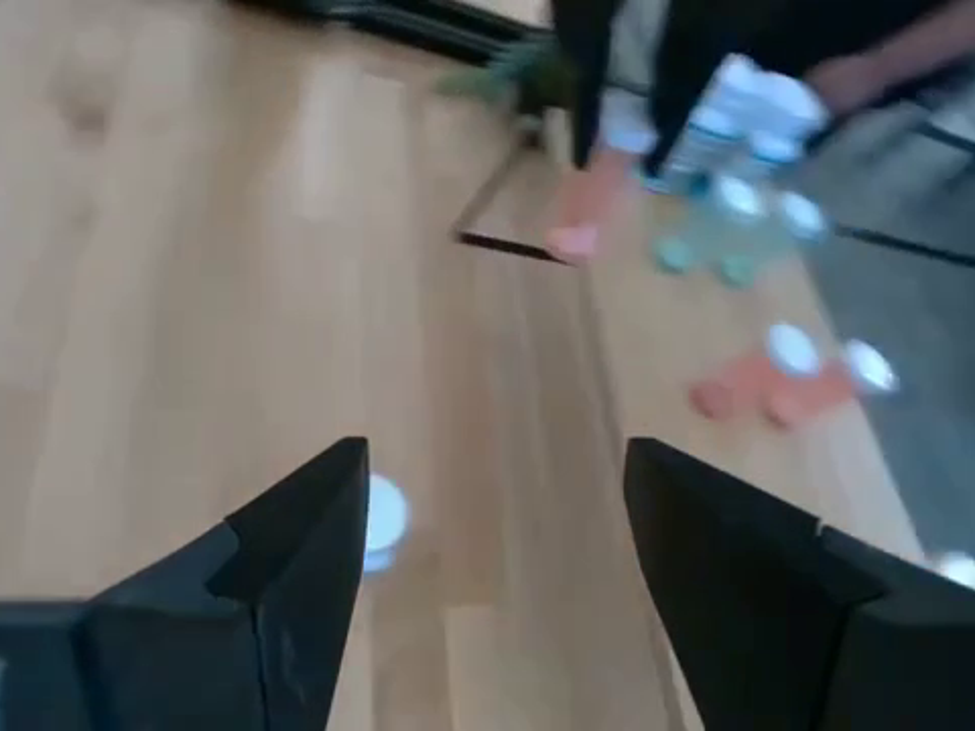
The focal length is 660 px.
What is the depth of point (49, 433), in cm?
36.5
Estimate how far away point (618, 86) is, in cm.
24.1
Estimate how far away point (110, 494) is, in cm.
36.2
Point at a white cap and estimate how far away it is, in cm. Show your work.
Location: (791, 352)
Edge pixels: (778, 324), (804, 376)
Apparent size = √((804 - 778)² + (376 - 324)²) = 58 px
Real size ≈ 2.8 cm
Distance from the camera = focal length · real size / apparent size = 660 · 2.8 / 58 = 31.9 cm
